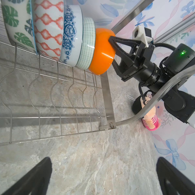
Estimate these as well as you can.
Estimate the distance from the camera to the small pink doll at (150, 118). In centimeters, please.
49.0cm
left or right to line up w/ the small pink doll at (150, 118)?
right
